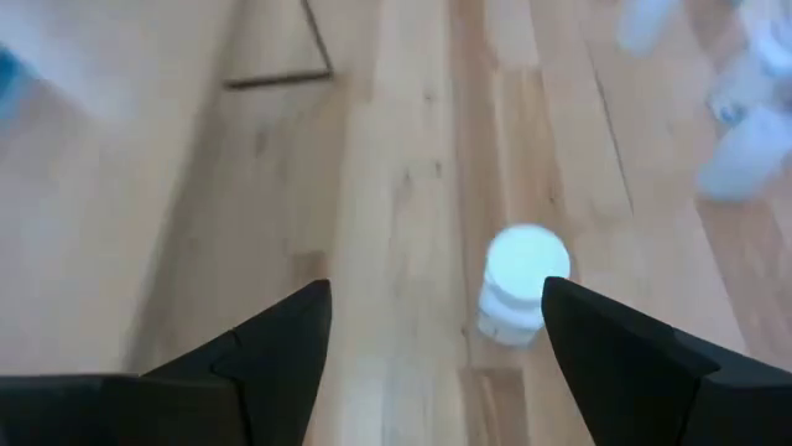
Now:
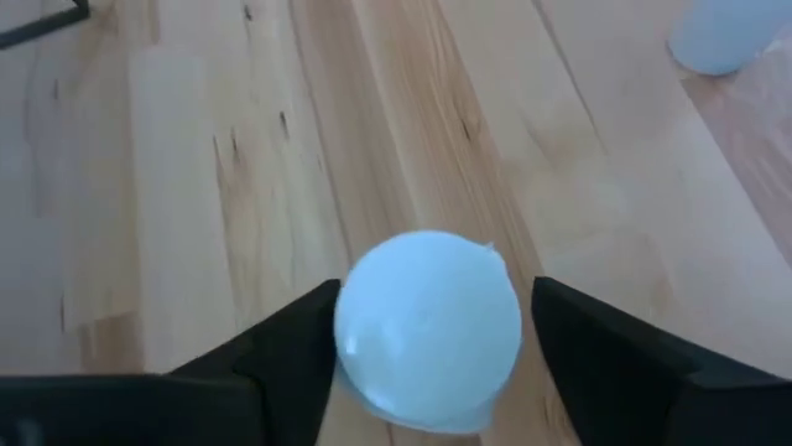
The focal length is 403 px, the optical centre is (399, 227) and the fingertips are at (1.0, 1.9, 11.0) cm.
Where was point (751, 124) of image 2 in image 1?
[737, 239]
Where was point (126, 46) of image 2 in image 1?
[349, 100]
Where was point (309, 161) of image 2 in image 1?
[450, 196]
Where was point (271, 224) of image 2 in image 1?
[420, 228]
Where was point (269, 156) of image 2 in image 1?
[425, 186]
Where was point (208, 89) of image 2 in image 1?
[395, 137]
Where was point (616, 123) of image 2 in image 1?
[647, 216]
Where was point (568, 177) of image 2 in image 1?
[609, 239]
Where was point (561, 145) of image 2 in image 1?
[609, 219]
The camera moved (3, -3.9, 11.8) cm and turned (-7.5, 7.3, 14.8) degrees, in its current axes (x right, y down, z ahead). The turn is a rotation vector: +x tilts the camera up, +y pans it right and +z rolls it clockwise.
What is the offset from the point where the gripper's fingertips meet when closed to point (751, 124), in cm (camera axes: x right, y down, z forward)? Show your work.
Match in image 1: (737, 239)
Lens distortion: small
Corrected for the turn = (737, 239) rotated by (7.5, -7.3, -14.8) degrees = (649, 113)
Parallax in x = 649 − 751 = -102 px
Pixels from centre = 649 − 399 = 250 px
Depth = (focal length × move right − pixels from centre × move ahead) / parallax = (403 × 3 − 250 × 11.8) / (-102) = (1209 − 2950) / (-102) = -1741 / (-102) = 17.1 cm
Right of the camera ≈ 15.2 cm
Down from the camera ≈ -4.4 cm
Offset = (right, down, depth) − fingertips = (15.2, -4.4, 17.1) − (1.0, 1.9, 11.0) = (14.2, -6.3, 6.1) cm
Between the fingers? no
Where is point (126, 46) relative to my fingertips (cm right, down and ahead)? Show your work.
Match in image 1: (349, 100)
Lens distortion: small
Corrected for the turn = (349, 100) rotated by (7.5, -7.3, -14.8) degrees = (251, 60)
Parallax in x = 251 − 126 = 125 px
Pixels from centre = 251 − 399 = -148 px
Depth = (focal length × move right − pixels from centre × move ahead) / parallax = (403 × 3 − (-148) × 11.8) / 125 = (1209 − (-1746.4)) / 125 = 2955.4 / 125 = 23.6 cm
Right of the camera ≈ -16.2 cm
Down from the camera ≈ -10.8 cm
Offset = (right, down, depth) − fingertips = (-16.2, -10.8, 23.6) − (1.0, 1.9, 11.0) = (-17.2, -12.7, 12.6) cm
Between the fingers? no
